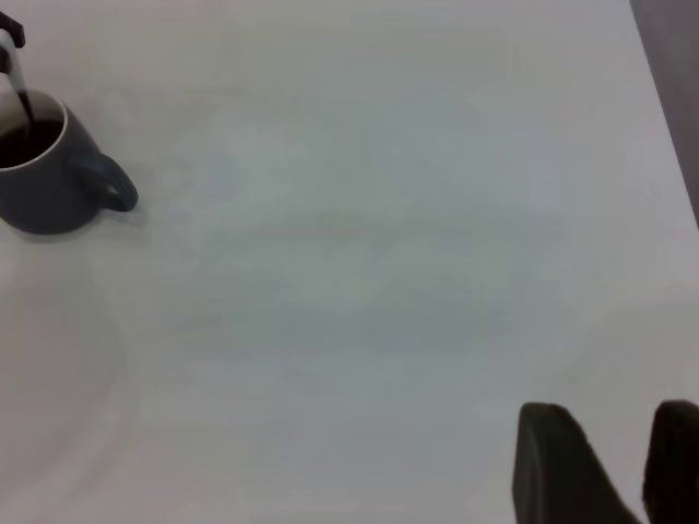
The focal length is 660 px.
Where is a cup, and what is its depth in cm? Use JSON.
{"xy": [51, 193], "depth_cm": 52.2}
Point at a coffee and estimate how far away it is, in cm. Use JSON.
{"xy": [20, 146], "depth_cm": 53.8}
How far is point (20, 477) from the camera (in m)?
0.456
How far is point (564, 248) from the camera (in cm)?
55.3
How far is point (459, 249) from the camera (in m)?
0.550
